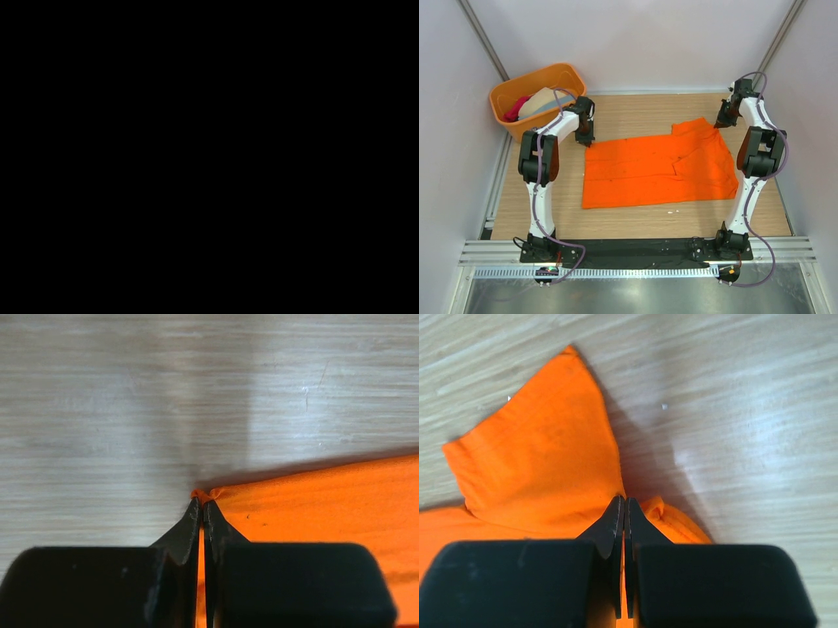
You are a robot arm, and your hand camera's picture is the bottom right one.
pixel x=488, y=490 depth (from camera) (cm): 23.5
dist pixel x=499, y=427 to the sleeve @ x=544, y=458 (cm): 4.5
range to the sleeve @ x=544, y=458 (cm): 20.7
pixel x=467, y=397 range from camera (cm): 20.6
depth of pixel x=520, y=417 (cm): 20.0
